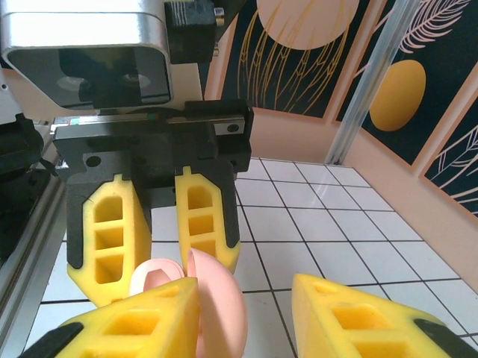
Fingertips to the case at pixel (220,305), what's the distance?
0.009 m.

